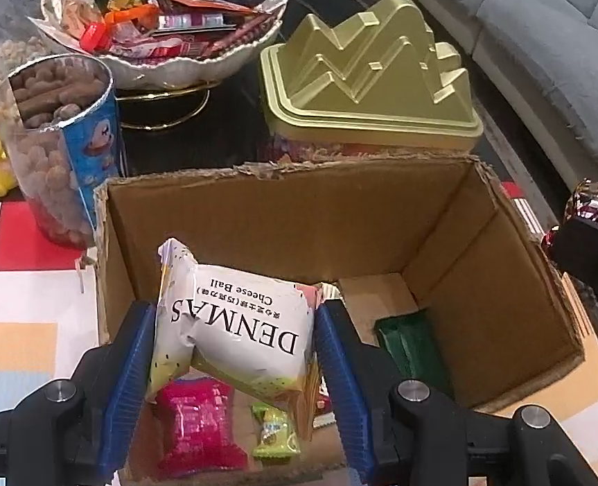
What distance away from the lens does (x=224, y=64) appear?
368 millimetres

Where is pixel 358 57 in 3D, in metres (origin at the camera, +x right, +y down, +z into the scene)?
(0.052, -0.150, 0.324)

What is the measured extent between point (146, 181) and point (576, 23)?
1.40 m

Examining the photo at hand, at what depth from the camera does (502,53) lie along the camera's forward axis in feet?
3.53

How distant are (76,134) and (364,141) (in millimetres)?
226

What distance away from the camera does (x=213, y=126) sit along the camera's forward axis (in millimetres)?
461

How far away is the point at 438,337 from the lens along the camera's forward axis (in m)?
0.33

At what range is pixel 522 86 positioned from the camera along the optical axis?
102.9cm

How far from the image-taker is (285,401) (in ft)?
0.37

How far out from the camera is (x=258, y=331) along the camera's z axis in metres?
0.11

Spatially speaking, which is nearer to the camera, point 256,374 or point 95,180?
point 256,374

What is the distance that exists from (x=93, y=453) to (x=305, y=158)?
1.078 ft

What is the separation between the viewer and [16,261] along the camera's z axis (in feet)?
1.04

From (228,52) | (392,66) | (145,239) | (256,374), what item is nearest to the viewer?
(256,374)

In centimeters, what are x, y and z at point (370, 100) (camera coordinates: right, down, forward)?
(6.1, -11.5, 33.4)

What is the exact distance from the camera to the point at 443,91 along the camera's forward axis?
0.35m

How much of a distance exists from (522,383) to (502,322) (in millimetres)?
44

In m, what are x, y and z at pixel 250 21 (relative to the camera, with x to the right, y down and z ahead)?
(-0.046, -0.231, 0.402)

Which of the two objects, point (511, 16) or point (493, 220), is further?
point (511, 16)

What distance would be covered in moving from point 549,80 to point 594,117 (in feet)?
0.56

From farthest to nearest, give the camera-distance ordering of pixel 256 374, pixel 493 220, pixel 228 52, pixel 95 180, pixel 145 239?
pixel 228 52 > pixel 95 180 > pixel 493 220 > pixel 145 239 > pixel 256 374

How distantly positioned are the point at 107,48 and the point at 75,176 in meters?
0.16

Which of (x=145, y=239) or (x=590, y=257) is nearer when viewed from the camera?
(x=590, y=257)
